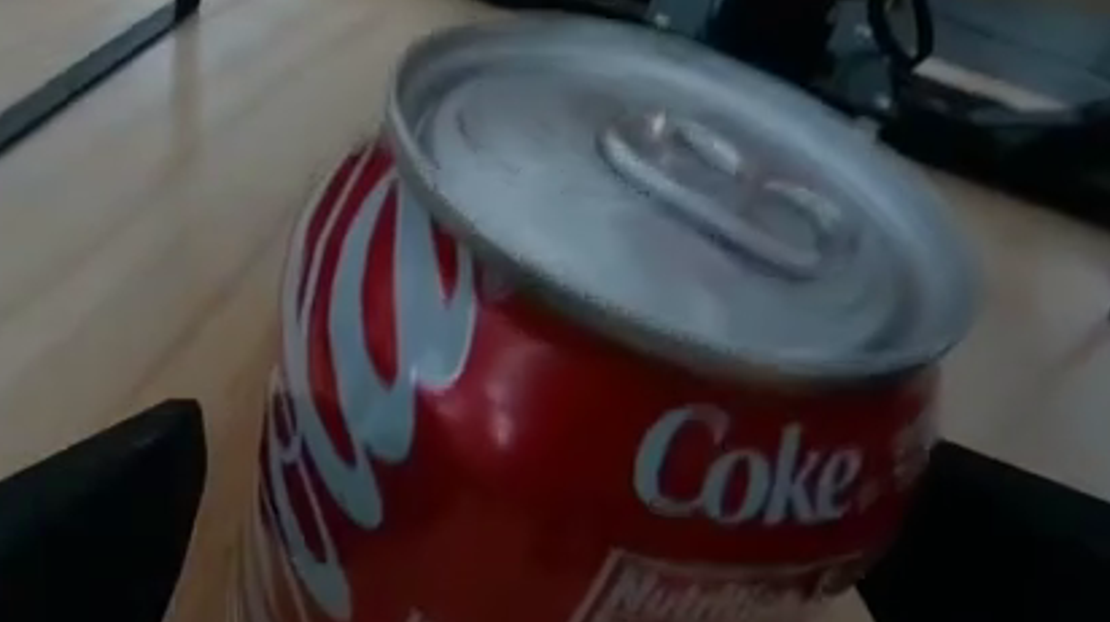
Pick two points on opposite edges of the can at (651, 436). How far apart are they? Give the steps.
Physical span ≈ 5.8 cm
Edge pixels: (275, 372), (913, 481)
Apparent span = √((913 − 275)² + (481 − 372)²) = 647 px
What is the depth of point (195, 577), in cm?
16.7
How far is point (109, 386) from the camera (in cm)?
19.9
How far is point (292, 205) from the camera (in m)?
0.269
